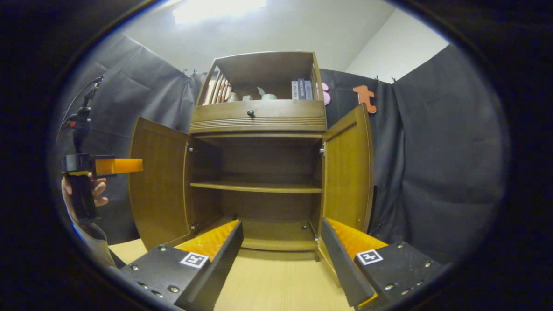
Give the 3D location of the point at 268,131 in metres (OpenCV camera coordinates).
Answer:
(-0.030, -0.101, 0.549)

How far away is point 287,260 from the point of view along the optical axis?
1.635 feet

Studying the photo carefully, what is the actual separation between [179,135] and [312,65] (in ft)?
2.69

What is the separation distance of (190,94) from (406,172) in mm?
1778

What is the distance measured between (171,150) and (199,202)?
0.32 m

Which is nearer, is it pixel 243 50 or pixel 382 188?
pixel 382 188

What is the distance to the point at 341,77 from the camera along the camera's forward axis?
1021mm

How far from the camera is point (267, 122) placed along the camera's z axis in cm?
54.6

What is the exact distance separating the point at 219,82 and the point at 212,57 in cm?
183.2

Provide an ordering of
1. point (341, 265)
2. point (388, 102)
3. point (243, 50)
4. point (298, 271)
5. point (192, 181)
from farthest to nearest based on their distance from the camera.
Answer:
1. point (243, 50)
2. point (388, 102)
3. point (192, 181)
4. point (298, 271)
5. point (341, 265)

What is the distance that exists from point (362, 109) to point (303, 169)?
2.106 feet

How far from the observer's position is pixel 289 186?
0.61 meters

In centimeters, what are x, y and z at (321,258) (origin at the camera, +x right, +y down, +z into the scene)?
(17.8, 46.2, 44.0)

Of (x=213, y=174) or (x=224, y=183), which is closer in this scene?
(x=224, y=183)

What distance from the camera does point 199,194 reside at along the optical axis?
62.7cm

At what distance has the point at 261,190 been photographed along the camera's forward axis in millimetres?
529

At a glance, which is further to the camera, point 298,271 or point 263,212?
point 263,212

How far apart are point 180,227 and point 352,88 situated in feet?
4.87

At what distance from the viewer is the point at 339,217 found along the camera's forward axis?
34.6 centimetres

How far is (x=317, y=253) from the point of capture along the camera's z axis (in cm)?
49.6

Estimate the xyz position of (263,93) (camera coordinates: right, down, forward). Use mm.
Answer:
(-78, -414, 806)

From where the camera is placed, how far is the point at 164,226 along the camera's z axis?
0.35 m

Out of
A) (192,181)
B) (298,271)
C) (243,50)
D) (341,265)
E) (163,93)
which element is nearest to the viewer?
(341,265)
